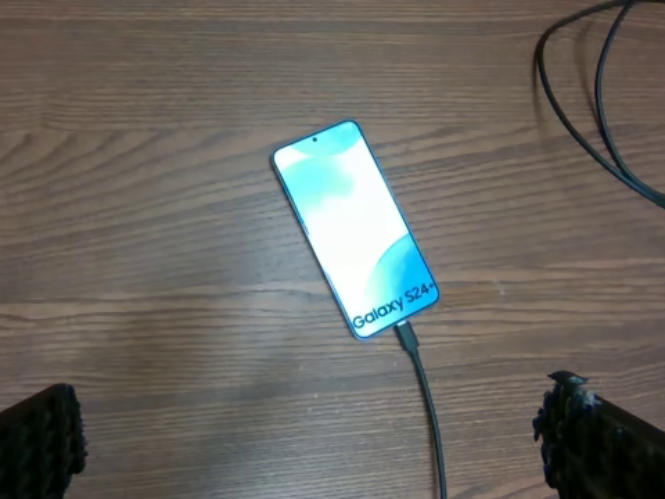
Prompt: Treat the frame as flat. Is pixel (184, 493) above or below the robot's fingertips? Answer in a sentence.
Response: Pixel (184, 493) appears below the robot's fingertips in the frame.

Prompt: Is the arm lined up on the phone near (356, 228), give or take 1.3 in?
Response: no

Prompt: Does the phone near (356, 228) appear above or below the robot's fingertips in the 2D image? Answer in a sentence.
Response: In the 2D image, the phone near (356, 228) is above the robot's fingertips.

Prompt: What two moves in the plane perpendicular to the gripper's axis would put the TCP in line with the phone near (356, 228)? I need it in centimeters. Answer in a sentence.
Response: Aligning the claw with the phone near (356, 228) in the gripper's frame takes 4.4 cm right and 6.3 cm down.

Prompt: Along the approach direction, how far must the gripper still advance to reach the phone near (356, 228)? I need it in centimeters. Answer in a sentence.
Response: The fingertips would draw level with the phone near (356, 228) after a forward move of 24.4 cm.

